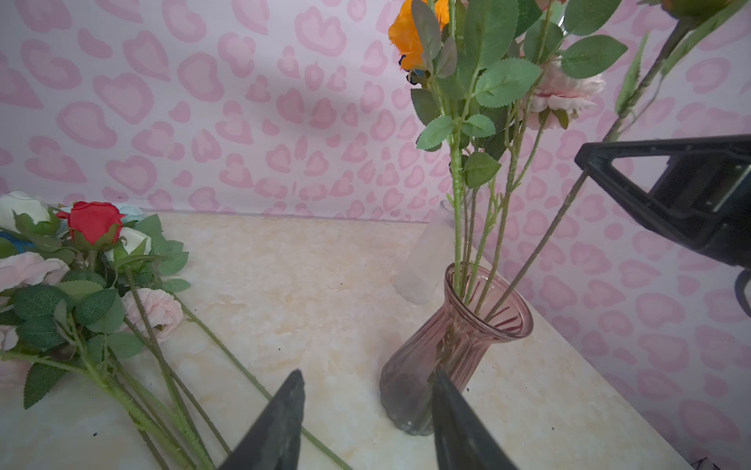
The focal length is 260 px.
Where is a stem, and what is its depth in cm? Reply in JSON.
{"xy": [317, 443], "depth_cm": 31.0}
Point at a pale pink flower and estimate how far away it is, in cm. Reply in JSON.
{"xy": [162, 309], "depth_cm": 33.5}
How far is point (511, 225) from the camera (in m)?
0.815
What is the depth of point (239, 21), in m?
0.444
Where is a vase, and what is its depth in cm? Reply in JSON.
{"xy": [450, 343], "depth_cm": 29.1}
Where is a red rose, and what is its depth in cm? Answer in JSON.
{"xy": [92, 217], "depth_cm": 31.9}
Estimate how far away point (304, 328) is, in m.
0.427
